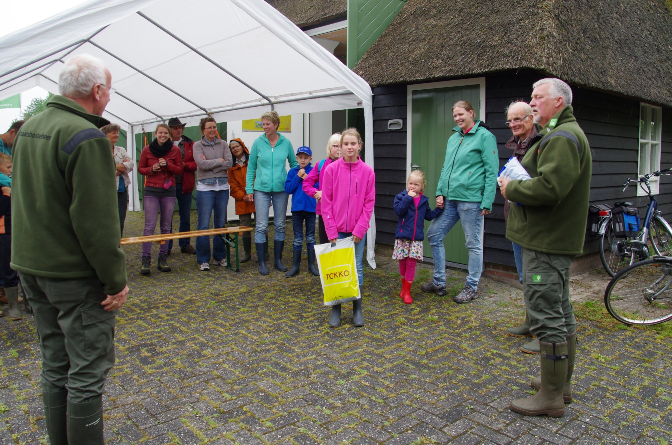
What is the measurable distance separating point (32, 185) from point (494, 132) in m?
5.18

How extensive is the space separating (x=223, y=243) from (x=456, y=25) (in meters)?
4.48

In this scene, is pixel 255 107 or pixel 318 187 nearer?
pixel 318 187

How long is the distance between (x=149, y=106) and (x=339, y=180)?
684cm

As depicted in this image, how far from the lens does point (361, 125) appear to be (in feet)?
25.1

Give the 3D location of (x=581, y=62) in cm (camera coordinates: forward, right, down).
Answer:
(584, 296, -193)

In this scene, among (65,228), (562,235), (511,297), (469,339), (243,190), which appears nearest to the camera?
(65,228)

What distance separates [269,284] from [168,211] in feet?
6.36

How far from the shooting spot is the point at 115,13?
15.7 feet

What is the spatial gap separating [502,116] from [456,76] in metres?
0.76

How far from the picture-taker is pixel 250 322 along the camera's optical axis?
15.2 ft

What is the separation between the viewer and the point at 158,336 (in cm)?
422

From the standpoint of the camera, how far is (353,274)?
433 cm

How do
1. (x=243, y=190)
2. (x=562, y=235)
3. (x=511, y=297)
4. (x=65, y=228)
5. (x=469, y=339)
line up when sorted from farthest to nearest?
(x=243, y=190) → (x=511, y=297) → (x=469, y=339) → (x=562, y=235) → (x=65, y=228)

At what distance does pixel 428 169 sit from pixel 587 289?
101 inches

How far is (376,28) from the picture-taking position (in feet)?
25.7

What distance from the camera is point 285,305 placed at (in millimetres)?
5148

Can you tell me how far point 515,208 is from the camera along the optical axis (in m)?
3.19

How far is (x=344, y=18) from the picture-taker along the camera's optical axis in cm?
895

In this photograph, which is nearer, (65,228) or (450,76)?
(65,228)

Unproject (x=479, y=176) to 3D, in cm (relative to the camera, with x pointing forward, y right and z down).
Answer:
(503, 149, -48)

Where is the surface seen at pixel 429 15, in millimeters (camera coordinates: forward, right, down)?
(7340, 1420, -3129)

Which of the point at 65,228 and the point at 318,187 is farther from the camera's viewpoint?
the point at 318,187
